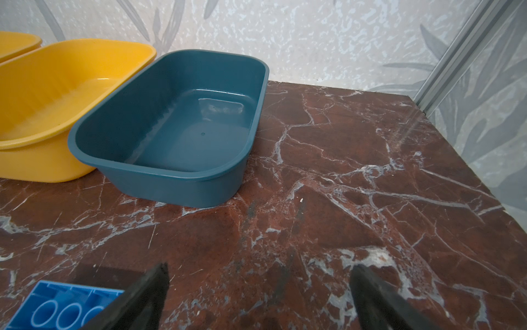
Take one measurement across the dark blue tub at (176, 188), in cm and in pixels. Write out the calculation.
Physical size ≈ 16.3 cm
Edge pixels: (94, 107), (254, 138)
Size in the image = √((254 − 94)² + (138 − 107)²) = 163 px
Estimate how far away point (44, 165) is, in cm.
17.8
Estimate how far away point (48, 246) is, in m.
0.165
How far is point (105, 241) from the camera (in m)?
0.170
